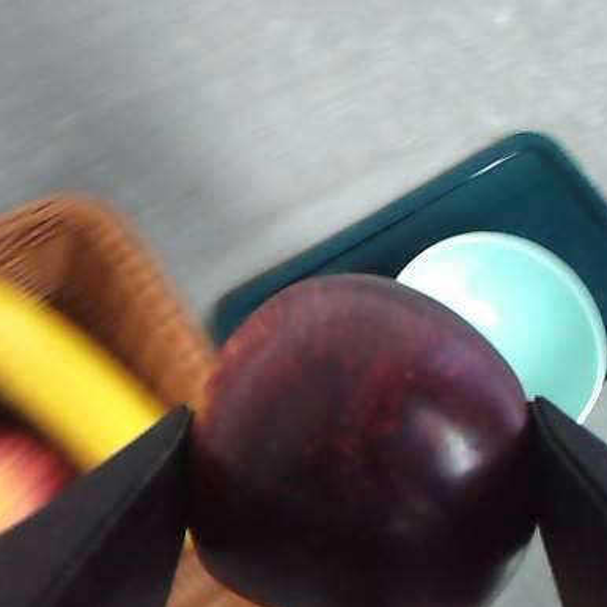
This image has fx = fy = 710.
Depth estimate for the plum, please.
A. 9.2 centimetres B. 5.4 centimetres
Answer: A.
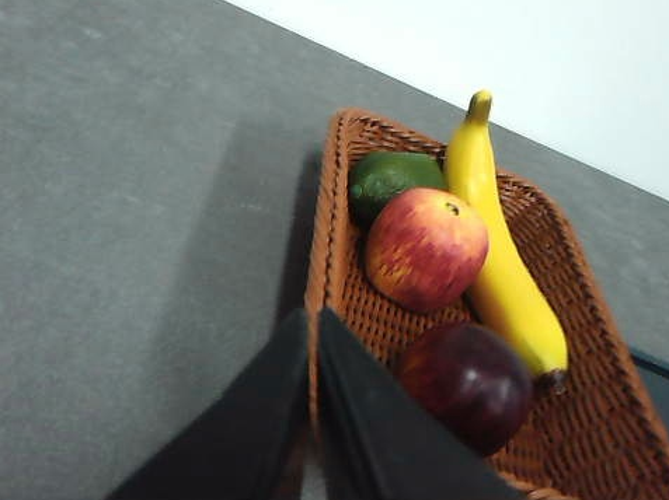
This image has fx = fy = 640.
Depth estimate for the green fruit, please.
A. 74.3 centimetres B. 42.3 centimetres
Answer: B.
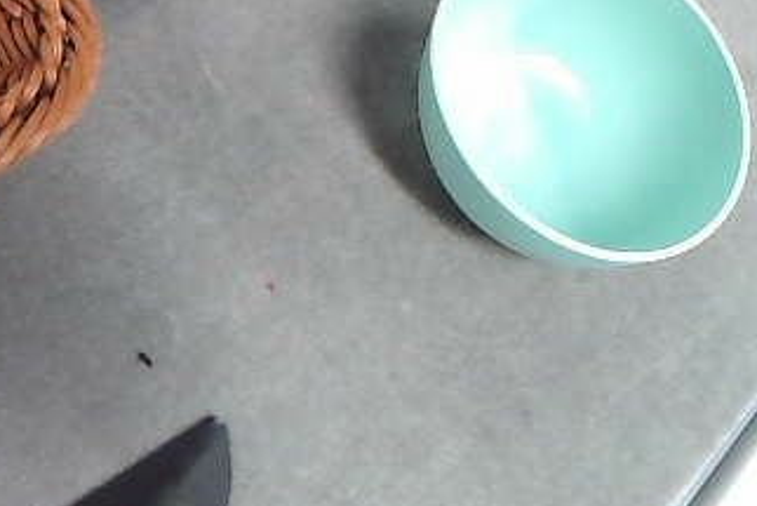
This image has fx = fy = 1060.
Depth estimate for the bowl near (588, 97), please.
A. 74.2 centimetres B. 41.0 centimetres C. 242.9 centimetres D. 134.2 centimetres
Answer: B.
